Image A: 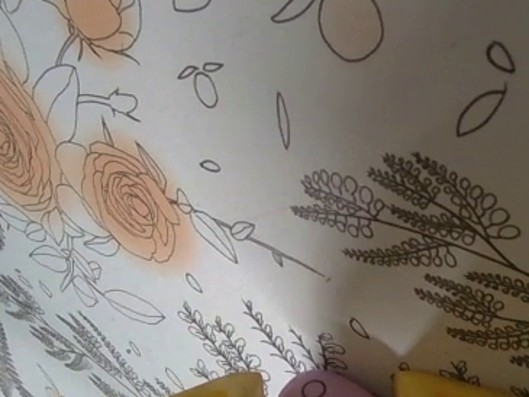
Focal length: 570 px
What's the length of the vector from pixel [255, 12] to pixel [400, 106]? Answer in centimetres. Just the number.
2.4

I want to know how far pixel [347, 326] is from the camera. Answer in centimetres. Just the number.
9.3

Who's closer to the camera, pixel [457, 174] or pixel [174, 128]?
pixel [457, 174]

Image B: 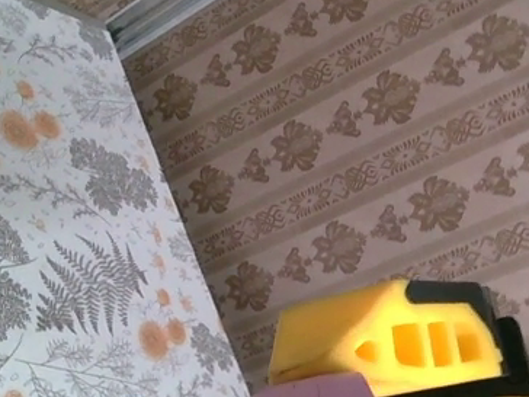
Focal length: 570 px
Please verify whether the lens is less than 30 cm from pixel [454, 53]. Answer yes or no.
no

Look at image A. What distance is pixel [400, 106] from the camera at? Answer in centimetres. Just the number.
6.8

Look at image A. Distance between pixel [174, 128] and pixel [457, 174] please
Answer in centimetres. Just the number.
4.9

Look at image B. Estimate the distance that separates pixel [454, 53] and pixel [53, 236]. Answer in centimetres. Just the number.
47.6

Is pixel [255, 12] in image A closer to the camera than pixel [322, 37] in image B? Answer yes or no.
yes

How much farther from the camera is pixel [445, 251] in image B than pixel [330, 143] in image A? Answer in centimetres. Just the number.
57.2

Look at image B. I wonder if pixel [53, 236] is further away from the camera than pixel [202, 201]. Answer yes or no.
no

